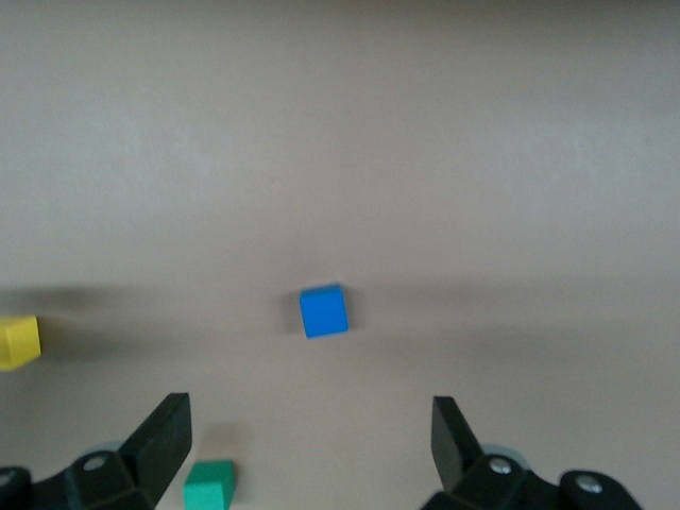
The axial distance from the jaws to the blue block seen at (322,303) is 308 mm.
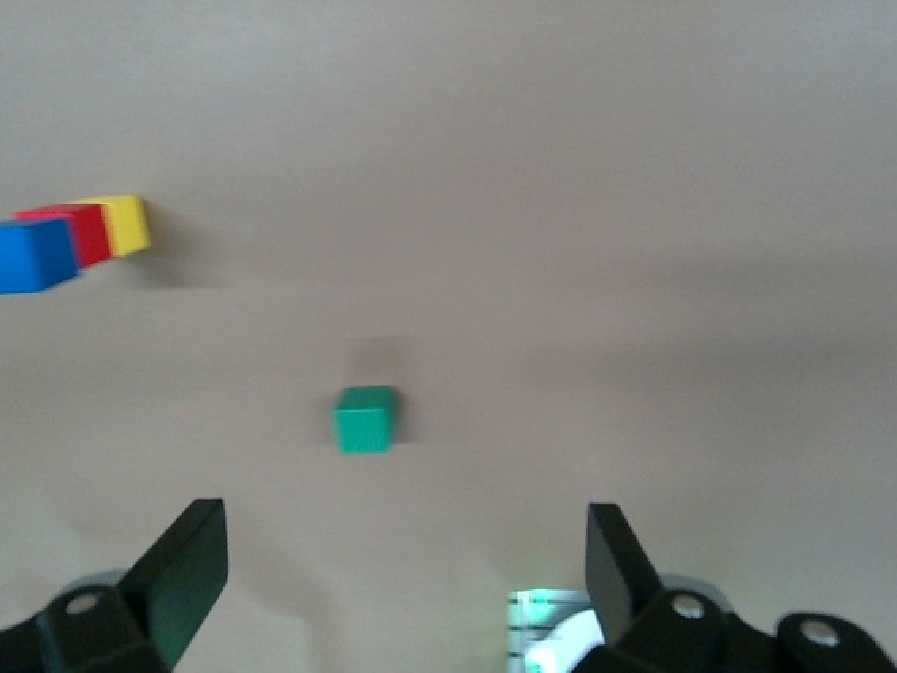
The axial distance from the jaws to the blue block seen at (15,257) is 297 mm.
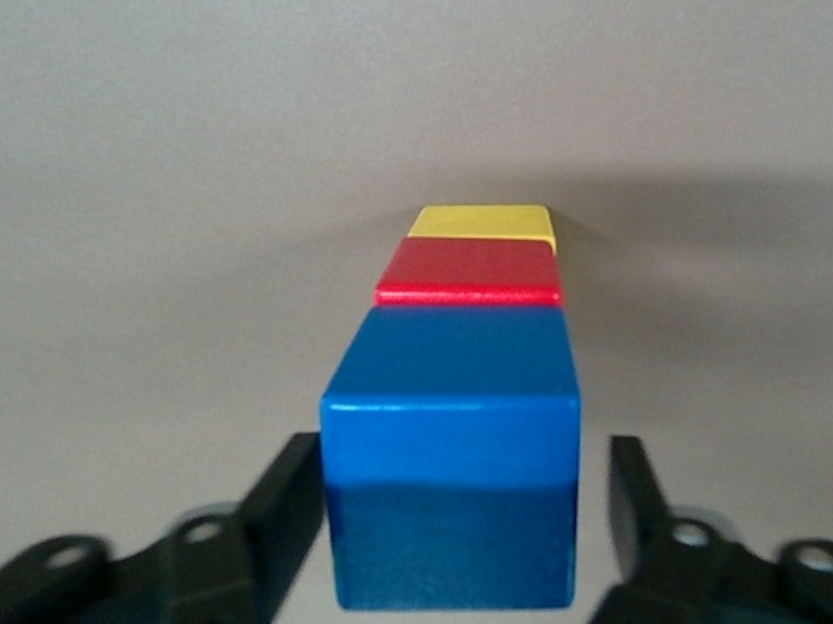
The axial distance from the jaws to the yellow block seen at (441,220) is 82 mm.
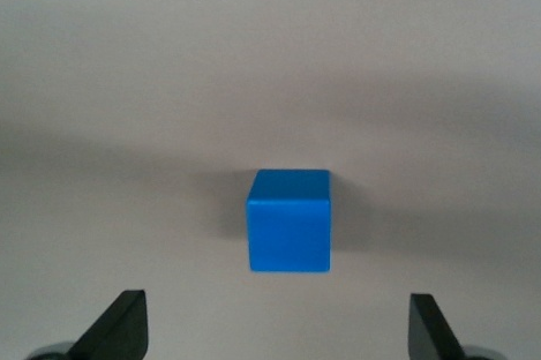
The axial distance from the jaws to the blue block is 100 mm.
